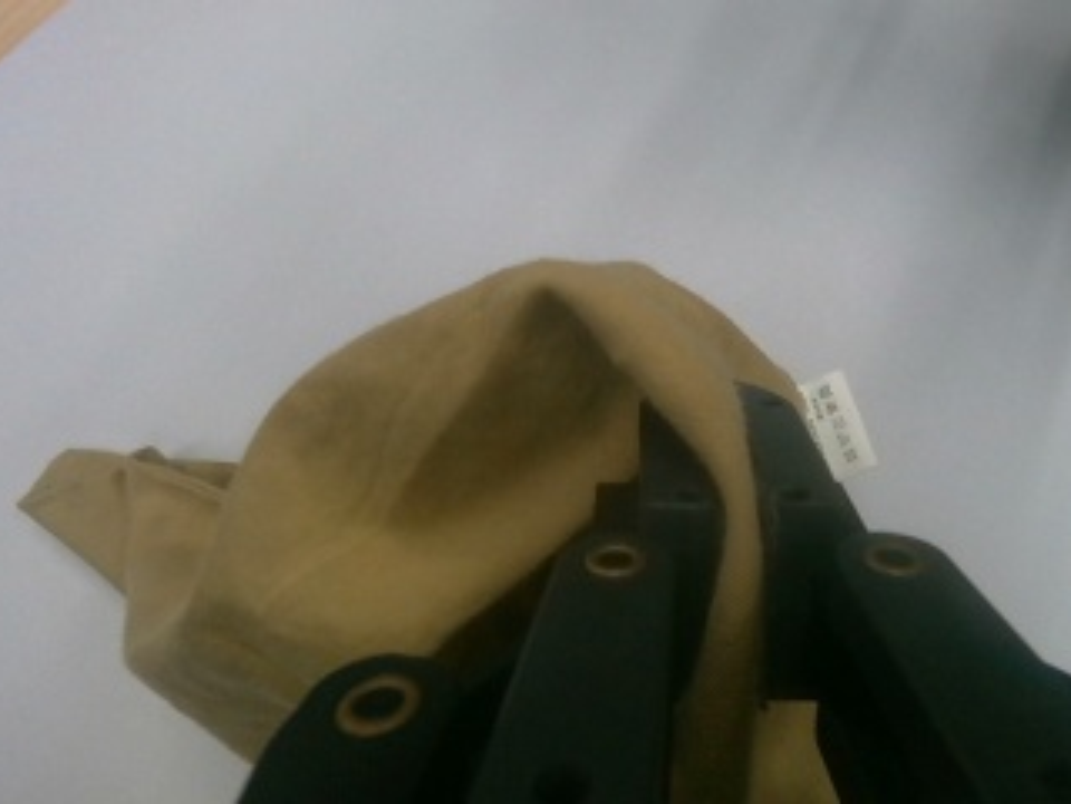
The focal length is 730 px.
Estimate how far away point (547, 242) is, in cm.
28.5
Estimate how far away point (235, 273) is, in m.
0.276
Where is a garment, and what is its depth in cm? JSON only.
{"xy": [476, 453], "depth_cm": 10.6}
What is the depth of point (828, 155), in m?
0.304
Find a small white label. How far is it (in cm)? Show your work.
Position in the image: (841, 420)
Edge pixels: (818, 380), (855, 469)
Apparent size = √((855 - 818)² + (469 - 380)²) = 96 px
True size ≈ 3.5 cm
Distance = focal length × true size / apparent size = 730 × 3.5 / 96 = 26.6 cm
